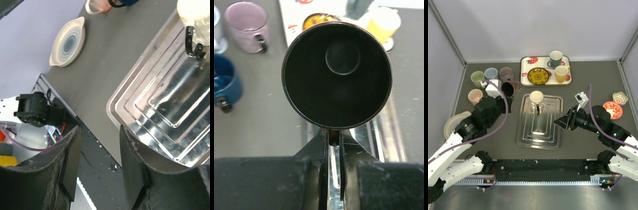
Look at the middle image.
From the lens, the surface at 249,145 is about 38.7 cm away.
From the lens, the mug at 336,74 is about 14.6 cm away.
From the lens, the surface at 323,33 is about 10.6 cm away.
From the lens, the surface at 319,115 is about 11.6 cm away.
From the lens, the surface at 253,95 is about 42.8 cm away.
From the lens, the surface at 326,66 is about 14.4 cm away.
